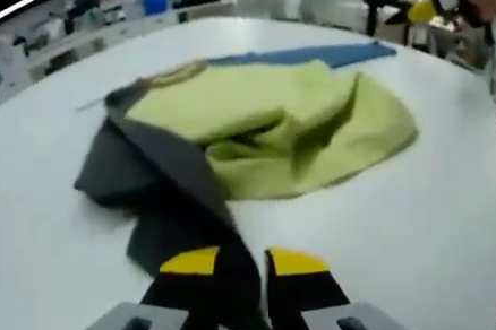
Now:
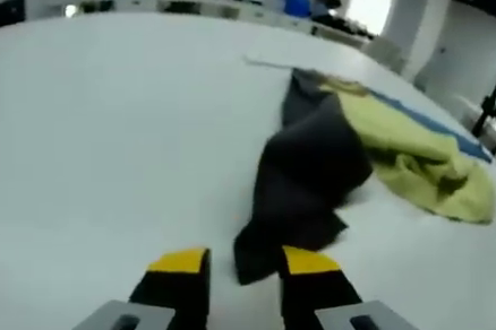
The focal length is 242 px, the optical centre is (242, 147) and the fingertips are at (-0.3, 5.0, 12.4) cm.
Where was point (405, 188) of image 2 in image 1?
[233, 188]
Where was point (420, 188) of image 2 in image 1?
[259, 174]
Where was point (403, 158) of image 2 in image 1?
[212, 151]
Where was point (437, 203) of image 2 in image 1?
[298, 179]
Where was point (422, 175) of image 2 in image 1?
[258, 154]
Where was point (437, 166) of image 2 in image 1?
[272, 131]
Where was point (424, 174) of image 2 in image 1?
[260, 152]
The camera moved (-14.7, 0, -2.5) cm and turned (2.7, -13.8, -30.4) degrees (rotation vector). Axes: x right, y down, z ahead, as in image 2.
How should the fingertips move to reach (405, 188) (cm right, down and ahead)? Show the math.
Match in image 1: (233, 188)
Lens distortion: too large to triangulate
Depth by eye ≈ 20.2 cm
Right of the camera ≈ 16.7 cm
Down from the camera ≈ 4.1 cm
Offset = (right, down, depth) - fingertips = (16.7, 4.1, 20.2) - (-0.3, 5.0, 12.4) = (17.0, -0.9, 7.8) cm
Between the fingers? no
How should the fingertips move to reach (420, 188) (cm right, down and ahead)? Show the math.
Match in image 1: (259, 174)
Lens distortion: too large to triangulate
Depth by eye ≈ 19.9 cm
Right of the camera ≈ 18.7 cm
Down from the camera ≈ 4.3 cm
Offset = (right, down, depth) - fingertips = (18.7, 4.3, 19.9) - (-0.3, 5.0, 12.4) = (19.0, -0.7, 7.5) cm
Between the fingers? no
